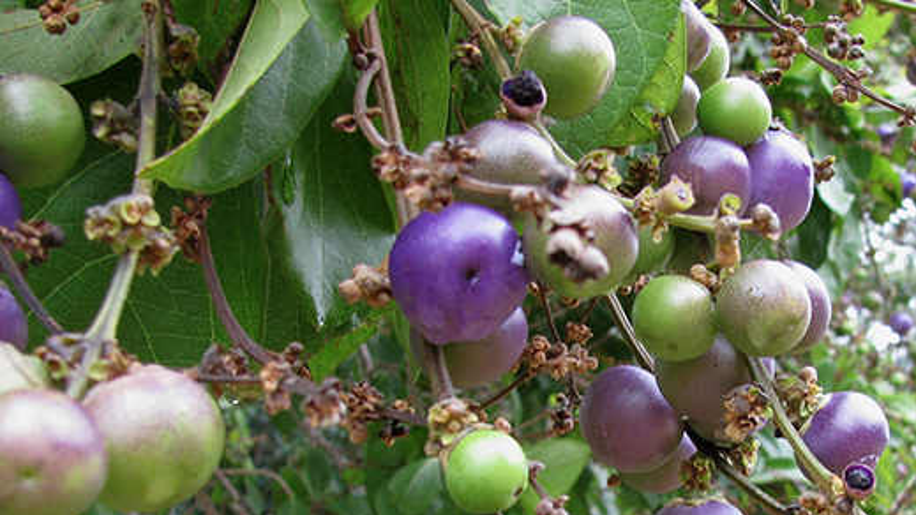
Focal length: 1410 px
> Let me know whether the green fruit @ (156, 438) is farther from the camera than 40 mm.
Yes
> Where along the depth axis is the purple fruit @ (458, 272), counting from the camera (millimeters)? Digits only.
112
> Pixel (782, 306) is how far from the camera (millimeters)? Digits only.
129
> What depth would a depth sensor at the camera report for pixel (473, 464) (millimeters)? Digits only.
109
